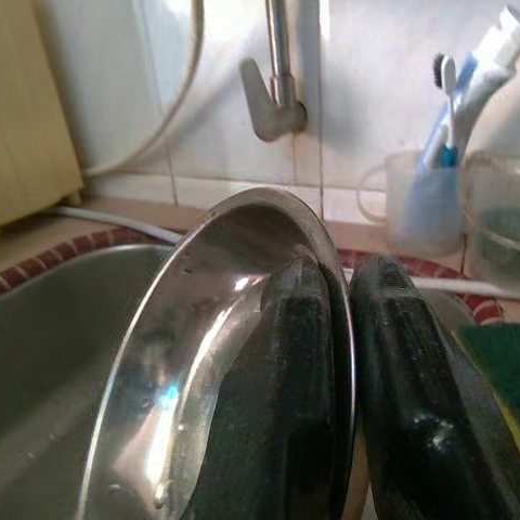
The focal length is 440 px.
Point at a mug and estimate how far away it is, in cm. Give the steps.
Pixel: (421, 221)
Edge pixels: (404, 153), (413, 254)
Size in pixels = sqrt((413 - 404)**2 + (254 - 153)**2) = 101 px
True size ~ 8.7 cm
Distance = focal length * true size / size in pixels = 440 * 8.7 / 101 = 37.9 cm
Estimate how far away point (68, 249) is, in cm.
43.3
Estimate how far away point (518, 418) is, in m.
0.184
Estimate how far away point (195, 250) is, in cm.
18.2
